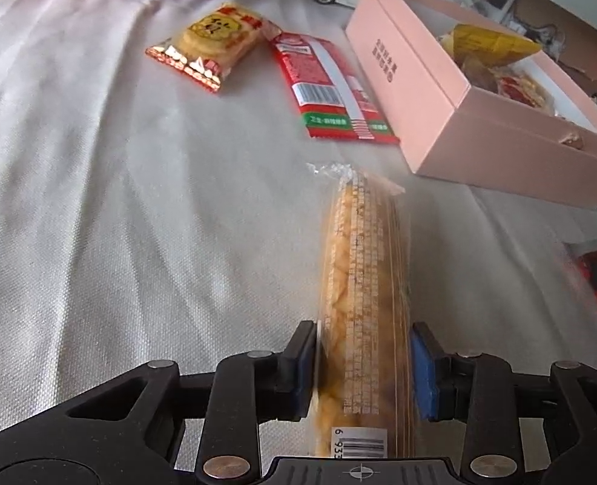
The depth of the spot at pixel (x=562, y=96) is 37 cm.
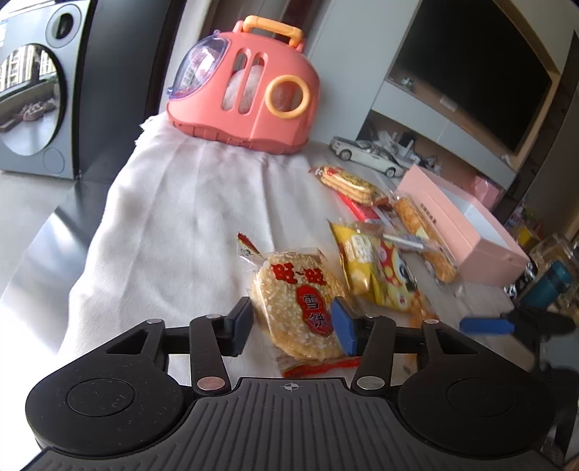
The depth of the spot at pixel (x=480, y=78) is 137 cm.
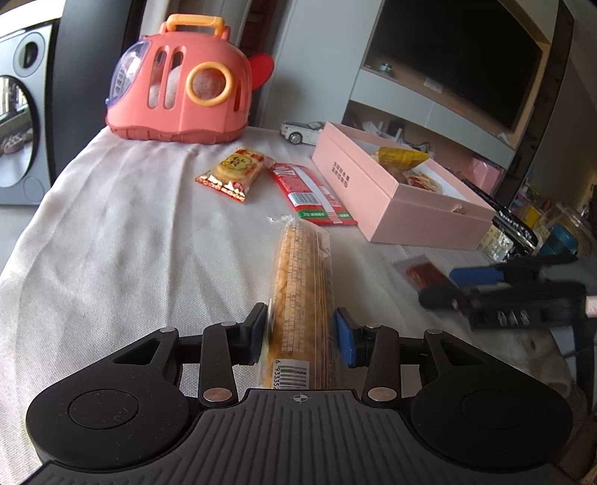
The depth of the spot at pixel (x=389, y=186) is 25 cm.
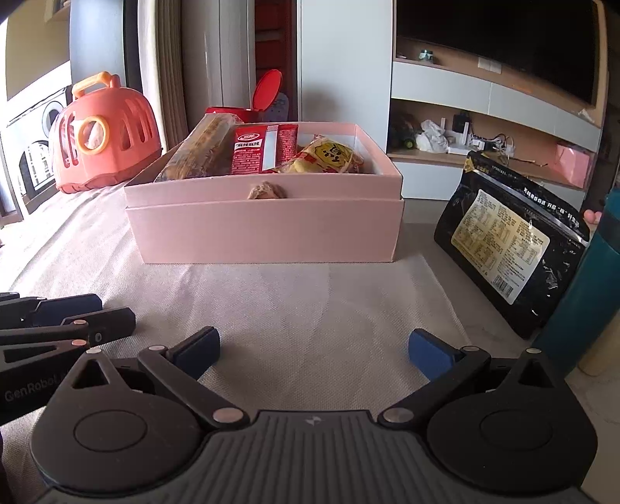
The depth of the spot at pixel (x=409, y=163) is 144 cm.
